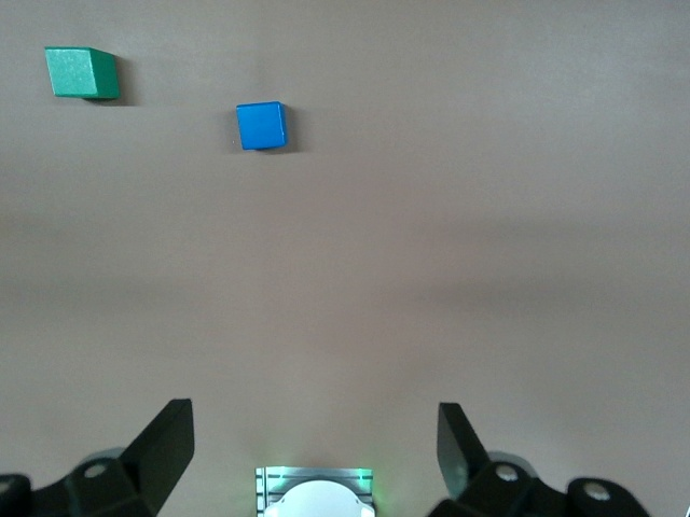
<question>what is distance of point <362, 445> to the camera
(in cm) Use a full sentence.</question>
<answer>Looking through the camera, point <362, 445> is about 66.6 centimetres away.</answer>
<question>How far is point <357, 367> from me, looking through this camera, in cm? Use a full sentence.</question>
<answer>Looking through the camera, point <357, 367> is about 62.2 centimetres away.</answer>
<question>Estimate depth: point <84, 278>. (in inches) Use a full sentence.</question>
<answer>The camera sees point <84, 278> at a depth of 22.3 inches.</answer>
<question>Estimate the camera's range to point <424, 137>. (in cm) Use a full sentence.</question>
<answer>In camera coordinates, point <424, 137> has a depth of 52.1 centimetres.</answer>
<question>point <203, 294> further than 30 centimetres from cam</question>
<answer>yep</answer>
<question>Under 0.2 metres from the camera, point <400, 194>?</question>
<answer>nope</answer>
